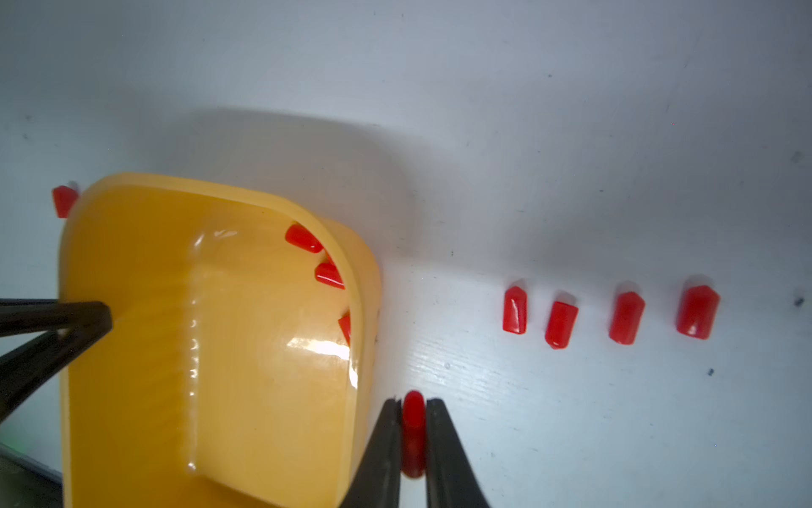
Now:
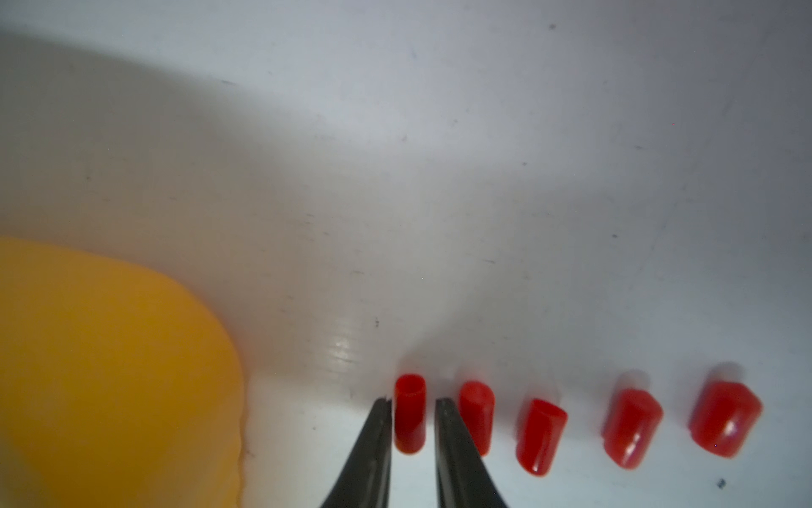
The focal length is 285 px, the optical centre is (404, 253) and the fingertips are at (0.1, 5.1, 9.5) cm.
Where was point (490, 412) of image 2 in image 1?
[525, 306]
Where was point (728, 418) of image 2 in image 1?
[698, 309]
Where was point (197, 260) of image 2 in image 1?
[354, 216]
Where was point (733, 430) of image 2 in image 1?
[703, 319]
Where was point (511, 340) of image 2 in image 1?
[538, 260]
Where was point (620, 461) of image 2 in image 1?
[617, 338]
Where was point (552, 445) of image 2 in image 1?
[568, 328]
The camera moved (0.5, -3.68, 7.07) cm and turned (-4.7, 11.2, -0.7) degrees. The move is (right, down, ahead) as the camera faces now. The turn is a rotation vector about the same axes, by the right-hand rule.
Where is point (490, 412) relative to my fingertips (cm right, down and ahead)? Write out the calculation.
In image 1: (525, 306)
Lens distortion: small
Without the rotation = (525, 306) rotated by (4.7, -11.2, 0.7) degrees = (462, 281)
Parallax in y = 281 - 412 = -131 px
Pixels from centre = 281 - 253 = 28 px
Depth = (focal length × move down - pixels from centre × move ahead) / parallax = (285 × (-3.68) - 28 × 7.07) / (-131) = (-1048.8 - 197.96) / (-131) = -1246.76 / (-131) = 9.5 cm
Right of the camera ≈ 2.9 cm
Down from the camera ≈ 5.0 cm
Offset = (right, down, depth) - fingertips = (2.9, 5.0, 9.5) - (0.1, 5.1, 9.5) = (2.8, -0.1, 0.0) cm
Is that point where the fingertips would close? maybe
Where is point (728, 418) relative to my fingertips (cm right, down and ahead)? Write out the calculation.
In image 1: (698, 309)
Lens distortion: small
Without the rotation = (698, 309) rotated by (4.7, -11.2, 0.7) degrees = (598, 281)
Parallax in y = 281 - 418 = -137 px
Pixels from centre = 281 - 253 = 28 px
Depth = (focal length × move down - pixels from centre × move ahead) / parallax = (285 × (-3.68) - 28 × 7.07) / (-137) = (-1048.8 - 197.96) / (-137) = -1246.76 / (-137) = 9.1 cm
Right of the camera ≈ 10.4 cm
Down from the camera ≈ 5.0 cm
Offset = (right, down, depth) - fingertips = (10.4, 5.0, 9.1) - (0.1, 5.1, 9.5) = (10.3, -0.1, -0.4) cm
Is that point where the fingertips would close? no
